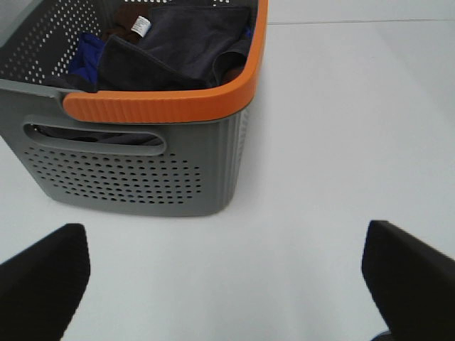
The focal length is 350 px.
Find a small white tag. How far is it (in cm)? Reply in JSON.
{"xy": [141, 26], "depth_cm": 52.6}
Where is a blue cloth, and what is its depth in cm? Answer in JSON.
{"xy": [87, 53], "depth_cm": 49.7}
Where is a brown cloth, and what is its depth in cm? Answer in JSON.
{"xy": [124, 17], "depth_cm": 56.0}
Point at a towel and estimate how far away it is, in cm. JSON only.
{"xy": [178, 50], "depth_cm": 51.5}
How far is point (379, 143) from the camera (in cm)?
49.2
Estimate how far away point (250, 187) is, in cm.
43.7
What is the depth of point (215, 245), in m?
0.384
